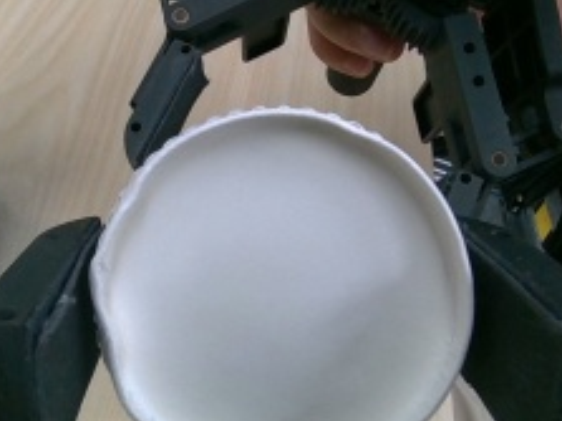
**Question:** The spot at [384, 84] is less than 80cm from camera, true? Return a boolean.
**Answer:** True

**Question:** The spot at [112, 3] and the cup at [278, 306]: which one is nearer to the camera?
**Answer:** The cup at [278, 306].

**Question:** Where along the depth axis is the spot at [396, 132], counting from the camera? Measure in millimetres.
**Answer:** Approx. 391mm.

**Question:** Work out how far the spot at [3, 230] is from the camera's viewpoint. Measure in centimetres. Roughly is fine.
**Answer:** Approx. 24cm.

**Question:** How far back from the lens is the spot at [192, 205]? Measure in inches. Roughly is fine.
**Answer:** Approx. 3in.

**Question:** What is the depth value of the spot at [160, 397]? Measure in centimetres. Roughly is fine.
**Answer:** Approx. 9cm.

